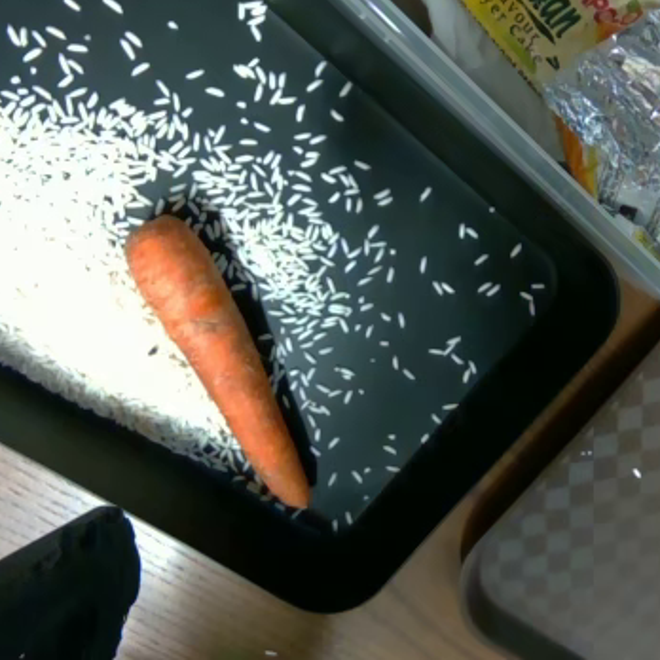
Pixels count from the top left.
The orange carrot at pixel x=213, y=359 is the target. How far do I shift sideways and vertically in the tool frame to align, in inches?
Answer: 3.0 in left, then 1.7 in down
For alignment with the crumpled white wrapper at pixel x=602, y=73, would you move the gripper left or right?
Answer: right
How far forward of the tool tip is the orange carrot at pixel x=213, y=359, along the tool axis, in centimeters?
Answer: approximately 13.2 cm
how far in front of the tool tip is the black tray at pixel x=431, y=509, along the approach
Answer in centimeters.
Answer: approximately 13.7 cm
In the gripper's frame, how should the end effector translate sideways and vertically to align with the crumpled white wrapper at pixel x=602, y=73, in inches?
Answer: 2.6 in right, then 2.2 in up
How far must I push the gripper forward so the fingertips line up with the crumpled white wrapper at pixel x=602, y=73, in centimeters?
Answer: approximately 16.2 cm
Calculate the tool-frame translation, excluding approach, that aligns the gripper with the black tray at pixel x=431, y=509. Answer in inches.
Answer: 0.3 in right, then 4.8 in down
